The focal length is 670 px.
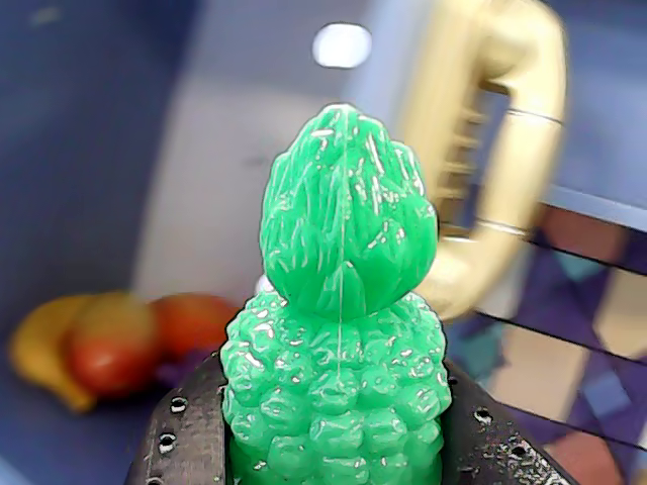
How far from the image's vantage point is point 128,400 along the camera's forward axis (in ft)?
1.276

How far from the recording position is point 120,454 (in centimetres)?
33.3

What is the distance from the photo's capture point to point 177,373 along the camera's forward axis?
395 mm

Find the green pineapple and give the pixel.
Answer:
[339, 332]
